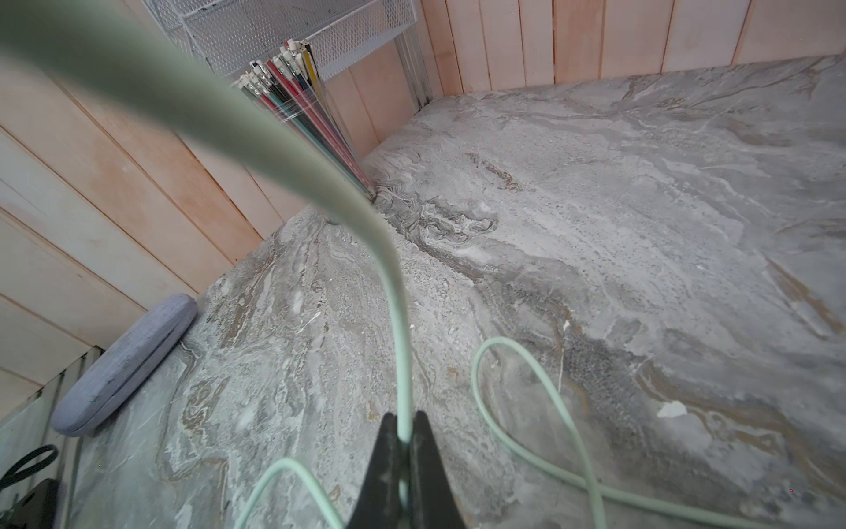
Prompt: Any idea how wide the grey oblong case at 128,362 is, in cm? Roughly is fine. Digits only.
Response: 5

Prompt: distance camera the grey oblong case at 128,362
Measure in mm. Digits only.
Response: 318

